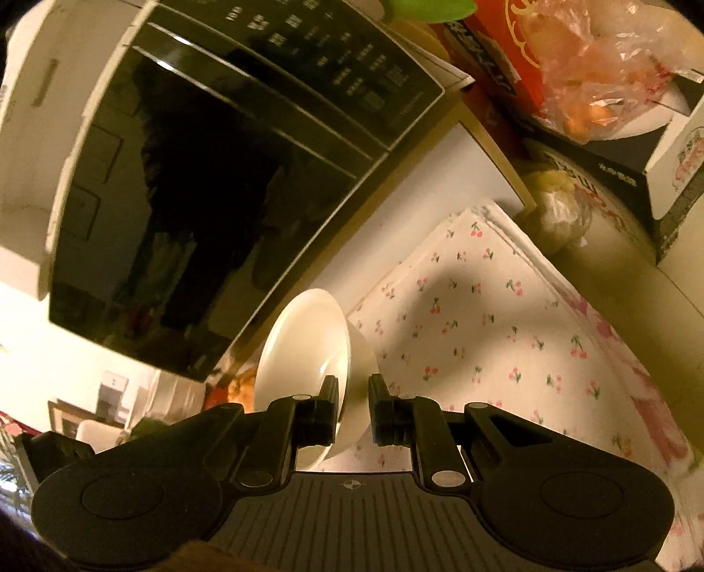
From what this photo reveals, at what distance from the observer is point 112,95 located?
0.159 m

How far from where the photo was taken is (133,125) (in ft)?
0.592

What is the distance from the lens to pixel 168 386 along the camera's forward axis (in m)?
0.406

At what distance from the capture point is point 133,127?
0.596 ft

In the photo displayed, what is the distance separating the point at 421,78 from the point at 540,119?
295 mm

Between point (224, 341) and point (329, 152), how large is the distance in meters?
0.242

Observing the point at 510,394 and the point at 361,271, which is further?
the point at 361,271

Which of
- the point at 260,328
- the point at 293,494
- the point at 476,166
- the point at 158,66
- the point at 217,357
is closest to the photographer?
the point at 293,494

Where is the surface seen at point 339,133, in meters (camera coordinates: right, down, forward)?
(-0.010, -0.133, 0.233)

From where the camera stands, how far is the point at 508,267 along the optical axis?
266 millimetres

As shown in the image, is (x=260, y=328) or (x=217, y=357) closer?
(x=217, y=357)

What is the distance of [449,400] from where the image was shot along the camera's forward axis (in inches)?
10.57

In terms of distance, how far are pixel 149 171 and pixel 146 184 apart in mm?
12

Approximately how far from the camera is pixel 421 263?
0.356m

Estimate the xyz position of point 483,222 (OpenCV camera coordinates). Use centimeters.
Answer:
(12.9, -8.0, 30.0)

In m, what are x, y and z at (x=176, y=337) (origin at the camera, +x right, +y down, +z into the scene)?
(-0.204, 0.039, 0.340)

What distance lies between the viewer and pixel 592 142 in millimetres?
303

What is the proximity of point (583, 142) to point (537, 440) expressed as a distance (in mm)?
433

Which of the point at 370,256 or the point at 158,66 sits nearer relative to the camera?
the point at 158,66

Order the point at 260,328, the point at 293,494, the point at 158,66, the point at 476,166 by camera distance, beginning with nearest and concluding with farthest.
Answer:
1. the point at 293,494
2. the point at 158,66
3. the point at 476,166
4. the point at 260,328

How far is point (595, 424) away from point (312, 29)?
1.114ft

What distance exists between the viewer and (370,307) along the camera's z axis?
39.6 cm

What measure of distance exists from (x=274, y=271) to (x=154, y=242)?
4.78 inches
